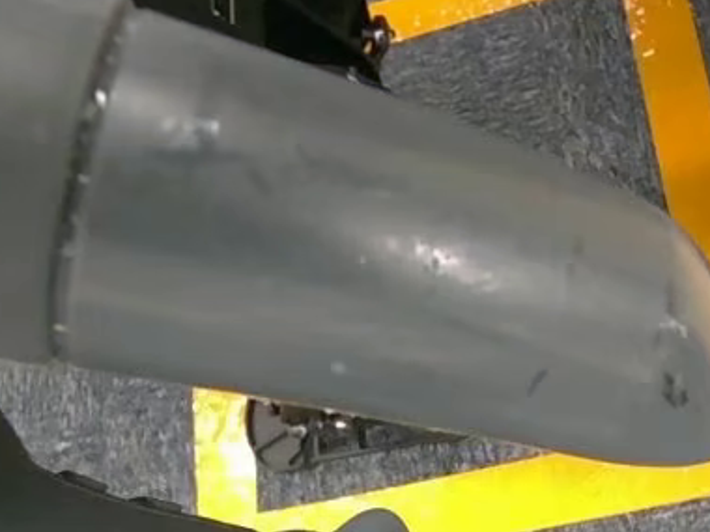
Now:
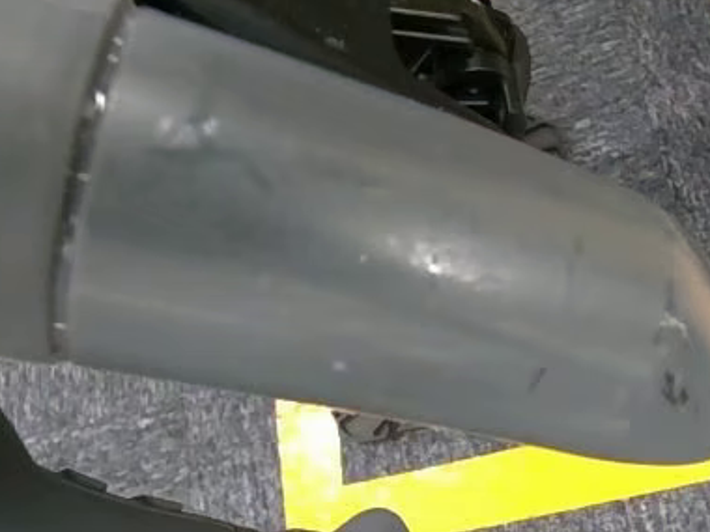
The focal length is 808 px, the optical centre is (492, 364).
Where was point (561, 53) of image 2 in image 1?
[485, 99]
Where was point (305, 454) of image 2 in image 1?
[222, 481]
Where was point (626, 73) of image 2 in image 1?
[545, 122]
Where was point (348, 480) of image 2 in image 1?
[262, 509]
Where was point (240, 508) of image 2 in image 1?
out of view
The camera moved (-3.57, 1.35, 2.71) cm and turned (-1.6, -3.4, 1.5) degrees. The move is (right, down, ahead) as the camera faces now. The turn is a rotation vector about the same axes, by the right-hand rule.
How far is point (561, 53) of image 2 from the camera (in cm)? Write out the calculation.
In image 1: (485, 99)
Lens distortion: small
Corrected for the turn = (485, 99) rotated by (1.6, 3.4, -1.5) degrees = (526, 73)
Disparity in x = 526 - 561 = -35 px
Pixels from centre = 526 - 492 = 34 px
Depth = (focal length × move right - pixels from centre × move ahead) / disparity = (808 × (-3.57) - 34 × 2.71) / (-35) = (-2884.56 - 92.14) / (-35) = -2976.7 / (-35) = 85.0 cm
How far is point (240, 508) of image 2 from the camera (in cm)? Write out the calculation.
In image 1: out of view, so can't triangulate
Depth ≈ 82.9 cm
